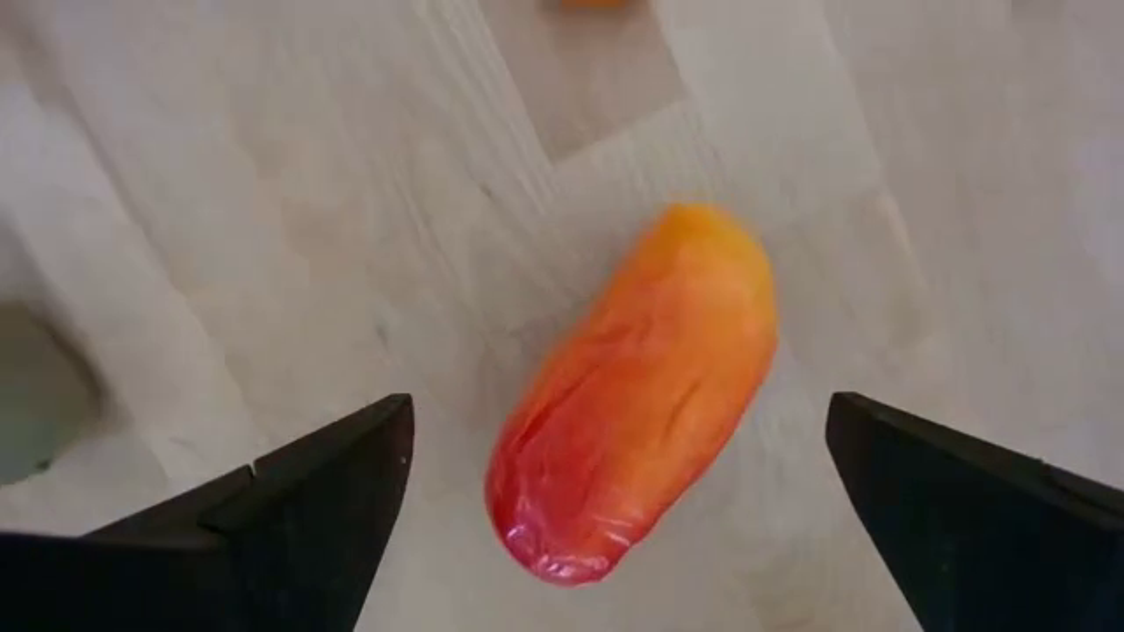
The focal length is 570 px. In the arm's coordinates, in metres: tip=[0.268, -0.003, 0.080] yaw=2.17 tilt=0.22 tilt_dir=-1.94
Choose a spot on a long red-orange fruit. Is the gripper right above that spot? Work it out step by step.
Long red-orange fruit: at (638, 390)
Where the gripper would land: (624, 366)
Error right in the image ≈ 0.003 m
Error up in the image ≈ -0.006 m
Image right, in the arm's axes = (cos(yaw), sin(yaw)) = (cos(2.17), sin(2.17)) = (-0.564, 0.826)
Image up, in the arm's axes = (-sin(yaw), cos(yaw)) = (-0.826, -0.564)
Move = error right × image right + error up × image up = 0.003 × (-0.564, 0.826) + (-0.006) × (-0.826, -0.564) = (0.003, 0.006) m
Target = tip + move = (0.268, -0.003) + (0.003, 0.006) = (0.271, 0.003) m
Length of the move = √(0.003² + 0.006²) = 0.007 m
Lined up (within 0.02 m)? 0.007 < 0.02, so yes
